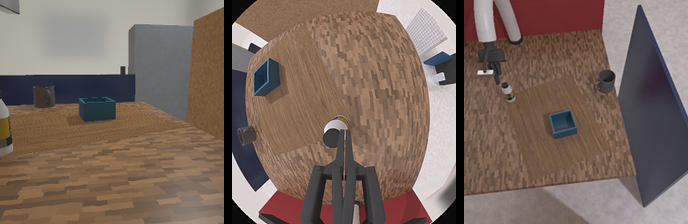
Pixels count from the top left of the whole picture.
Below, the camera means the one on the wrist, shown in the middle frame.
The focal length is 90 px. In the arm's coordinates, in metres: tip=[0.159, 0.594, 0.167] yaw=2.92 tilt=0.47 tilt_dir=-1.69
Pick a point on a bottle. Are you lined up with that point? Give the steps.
Bottle: pixel (334, 132)
Where the gripper would land: (348, 118)
Error right in the picture ≈ -0.018 m
Error up in the picture ≈ -0.005 m
Picture right, in the arm's axes = (cos(yaw), sin(yaw)) = (cos(2.92), sin(2.92)) = (-0.976, 0.220)
Picture up, in the arm's axes = (-sin(yaw), cos(yaw)) = (-0.220, -0.976)
Move = error right · picture right + error up · picture up = -0.018 · (-0.976, 0.220) + (-0.005) · (-0.220, -0.976) = (0.019, 0.001) m
New position = tip + move = (0.159, 0.594) + (0.019, 0.001) = (0.178, 0.595) m
Distance to move = √(0.019² + 0.001²) = 0.019 m
Lined up (within 0.02 m)? 0.019 < 0.02, so yes
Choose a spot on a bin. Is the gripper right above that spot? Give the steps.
Bin: pixel (263, 78)
Where the gripper would land: (348, 118)
Error right in the picture ≈ -0.366 m
Error up in the picture ≈ 0.158 m
Picture right, in the arm's axes = (cos(yaw), sin(yaw)) = (cos(2.92), sin(2.92)) = (-0.976, 0.220)
Picture up, in the arm's axes = (-sin(yaw), cos(yaw)) = (-0.220, -0.976)
Move = error right · picture right + error up · picture up = -0.366 · (-0.976, 0.220) + 0.158 · (-0.220, -0.976) = (0.322, -0.235) m
New position = tip + move = (0.159, 0.594) + (0.322, -0.235) = (0.481, 0.359) m
Distance to move = √(0.322² + (-0.235)²) = 0.399 m
Lined up (within 0.02 m)? 0.399 ≥ 0.02, so no
